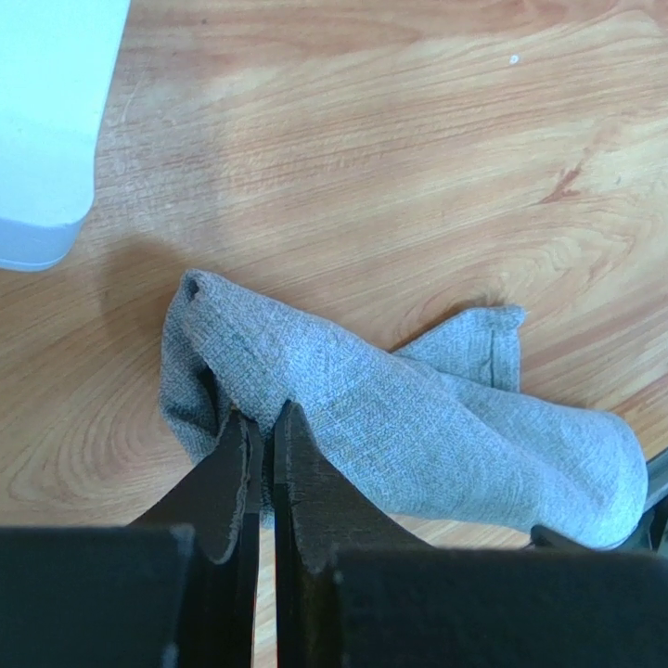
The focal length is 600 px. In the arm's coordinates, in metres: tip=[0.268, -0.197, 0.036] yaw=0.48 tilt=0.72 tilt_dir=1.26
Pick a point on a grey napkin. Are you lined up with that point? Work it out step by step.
Grey napkin: at (409, 417)
Going straight down, the gripper lands at: (215, 371)
Offset right in the picture ≈ 0.047 m
Offset up in the picture ≈ -0.013 m
Picture right, in the arm's axes = (cos(yaw), sin(yaw)) = (cos(0.48), sin(0.48)) = (0.887, 0.462)
Picture up, in the arm's axes = (-sin(yaw), cos(yaw)) = (-0.462, 0.887)
Move = offset right × picture right + offset up × picture up = 0.047 × (0.887, 0.462) + (-0.013) × (-0.462, 0.887) = (0.048, 0.010) m
Target = tip + move = (0.268, -0.197) + (0.048, 0.010) = (0.316, -0.187) m
Length of the move = √(0.048² + 0.010²) = 0.049 m
Lined up (within 0.02 m)? 0.049 ≥ 0.02, so no
